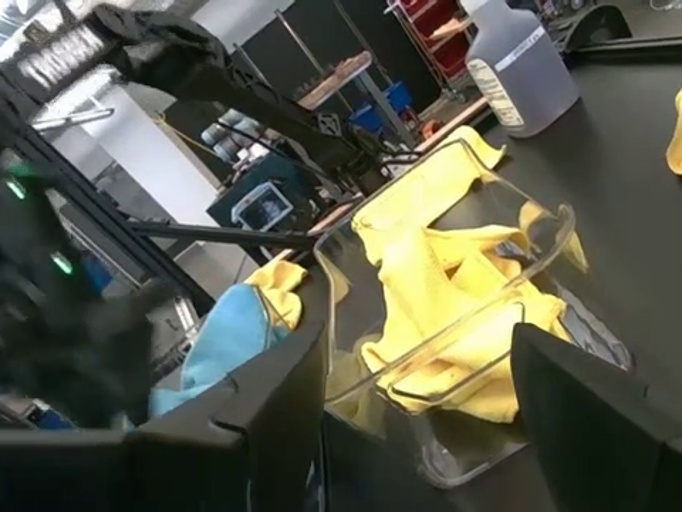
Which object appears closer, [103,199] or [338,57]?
[103,199]

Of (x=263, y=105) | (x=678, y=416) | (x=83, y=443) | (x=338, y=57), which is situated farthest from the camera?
(x=338, y=57)

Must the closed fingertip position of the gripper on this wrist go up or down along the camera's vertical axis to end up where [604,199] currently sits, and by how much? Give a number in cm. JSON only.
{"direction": "up", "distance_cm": 6.9}

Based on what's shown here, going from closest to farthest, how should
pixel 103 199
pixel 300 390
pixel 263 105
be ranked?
pixel 300 390
pixel 263 105
pixel 103 199

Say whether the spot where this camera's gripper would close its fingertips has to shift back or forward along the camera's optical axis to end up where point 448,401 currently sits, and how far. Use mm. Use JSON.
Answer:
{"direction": "forward", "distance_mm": 127}

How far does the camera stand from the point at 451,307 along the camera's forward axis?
0.280 metres

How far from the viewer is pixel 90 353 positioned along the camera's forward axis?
32.8cm

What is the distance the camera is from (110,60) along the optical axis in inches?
18.72

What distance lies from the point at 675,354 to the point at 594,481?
221 mm

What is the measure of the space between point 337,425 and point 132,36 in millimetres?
436

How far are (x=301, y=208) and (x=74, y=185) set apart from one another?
2298 mm

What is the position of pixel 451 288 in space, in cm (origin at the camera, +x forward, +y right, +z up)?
(28.8, 7.1, -2.0)

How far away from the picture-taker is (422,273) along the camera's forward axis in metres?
0.288

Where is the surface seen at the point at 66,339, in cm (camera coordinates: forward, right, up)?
(32.9, -18.8, -5.7)

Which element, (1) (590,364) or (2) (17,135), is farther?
(2) (17,135)

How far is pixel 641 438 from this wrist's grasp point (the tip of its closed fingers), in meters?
0.054

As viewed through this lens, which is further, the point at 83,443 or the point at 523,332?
the point at 523,332

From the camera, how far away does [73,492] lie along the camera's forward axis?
3.7 cm

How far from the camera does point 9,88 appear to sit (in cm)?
36.8

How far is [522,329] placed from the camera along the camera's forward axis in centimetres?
9.8

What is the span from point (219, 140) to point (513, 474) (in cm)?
297.4

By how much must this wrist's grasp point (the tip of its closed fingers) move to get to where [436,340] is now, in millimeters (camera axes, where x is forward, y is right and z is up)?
(102, 25, -20)

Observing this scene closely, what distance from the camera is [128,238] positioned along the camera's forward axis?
0.763 meters

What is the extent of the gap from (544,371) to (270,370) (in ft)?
0.167

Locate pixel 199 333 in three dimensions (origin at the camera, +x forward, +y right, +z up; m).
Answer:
(0.444, -0.132, -0.073)

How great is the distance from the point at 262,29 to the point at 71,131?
7.996 ft

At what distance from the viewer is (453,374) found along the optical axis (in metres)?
0.226
